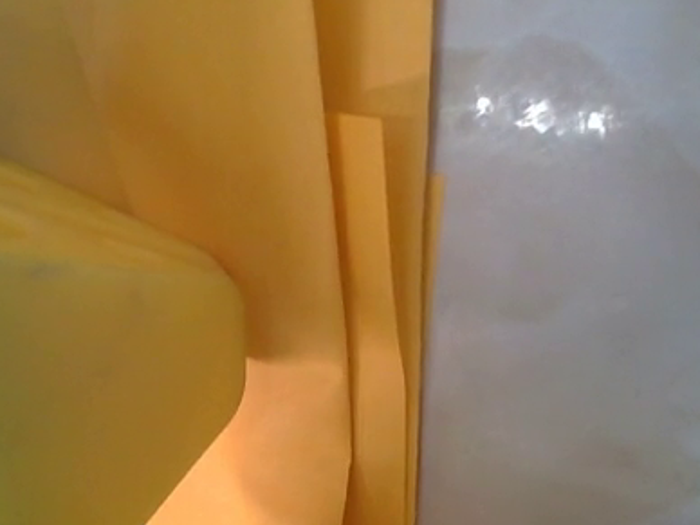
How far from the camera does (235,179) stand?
80 millimetres

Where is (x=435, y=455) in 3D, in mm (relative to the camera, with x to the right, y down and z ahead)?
(10, 21, 77)

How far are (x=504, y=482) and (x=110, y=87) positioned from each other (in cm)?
6.4

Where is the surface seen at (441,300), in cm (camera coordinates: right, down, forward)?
(0.9, 0.4, 7.4)

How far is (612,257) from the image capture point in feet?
0.22

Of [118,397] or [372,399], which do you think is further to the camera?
[372,399]

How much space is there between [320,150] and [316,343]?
0.069 feet

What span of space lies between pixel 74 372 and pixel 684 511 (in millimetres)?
57

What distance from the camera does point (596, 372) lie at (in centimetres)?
6.8

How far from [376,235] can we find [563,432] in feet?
0.09

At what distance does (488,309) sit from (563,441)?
0.051ft

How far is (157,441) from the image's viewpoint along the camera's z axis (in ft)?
0.20

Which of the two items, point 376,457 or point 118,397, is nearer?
point 118,397

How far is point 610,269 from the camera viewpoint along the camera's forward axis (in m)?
0.07

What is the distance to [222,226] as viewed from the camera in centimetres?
8.2

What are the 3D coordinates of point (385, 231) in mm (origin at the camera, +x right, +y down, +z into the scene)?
(4, -3, 73)

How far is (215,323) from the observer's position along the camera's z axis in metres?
0.07

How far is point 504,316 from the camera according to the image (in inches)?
2.81

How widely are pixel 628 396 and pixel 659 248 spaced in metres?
0.01

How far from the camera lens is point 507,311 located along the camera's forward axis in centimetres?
7.1
